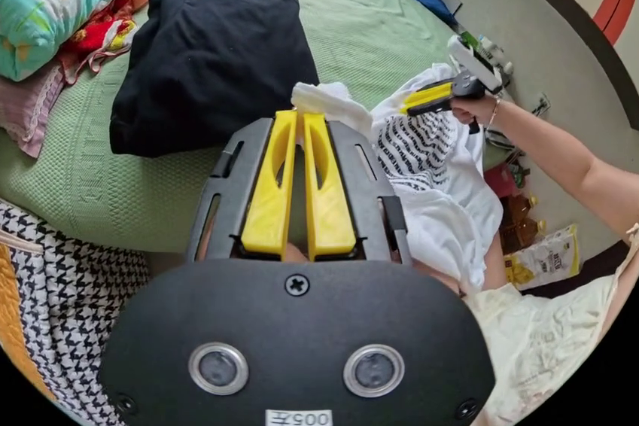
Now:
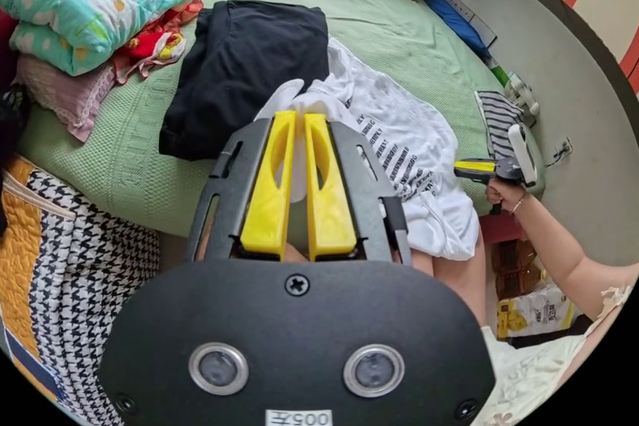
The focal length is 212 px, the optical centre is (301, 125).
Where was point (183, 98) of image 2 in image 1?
[134, 79]
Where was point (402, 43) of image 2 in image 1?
[371, 12]
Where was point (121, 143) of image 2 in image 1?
[75, 152]
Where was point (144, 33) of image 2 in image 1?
[92, 23]
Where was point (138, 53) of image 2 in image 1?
[87, 46]
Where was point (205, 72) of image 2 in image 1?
[160, 44]
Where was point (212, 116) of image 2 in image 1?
[172, 94]
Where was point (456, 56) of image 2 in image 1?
[425, 23]
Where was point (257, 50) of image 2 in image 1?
[221, 17]
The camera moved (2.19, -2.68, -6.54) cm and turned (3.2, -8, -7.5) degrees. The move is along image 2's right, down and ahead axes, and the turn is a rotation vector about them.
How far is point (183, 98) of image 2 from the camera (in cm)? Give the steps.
Same point in image 1: (134, 79)
Lens distortion: too large to triangulate
Depth by eye ≈ 30.8 cm
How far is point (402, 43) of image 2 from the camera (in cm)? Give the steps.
Same point in image 1: (371, 12)
Lens distortion: too large to triangulate
Depth by eye ≈ 91.7 cm
